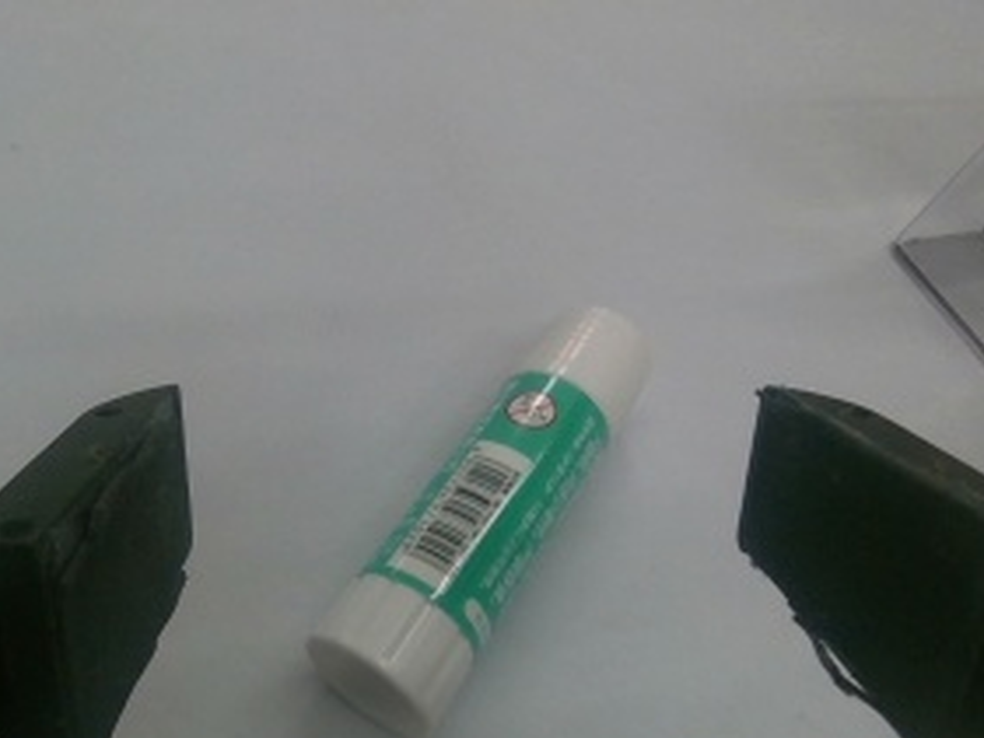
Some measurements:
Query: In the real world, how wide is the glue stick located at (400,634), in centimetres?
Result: 2.2 centimetres
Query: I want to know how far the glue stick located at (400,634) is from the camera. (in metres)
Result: 0.121 metres
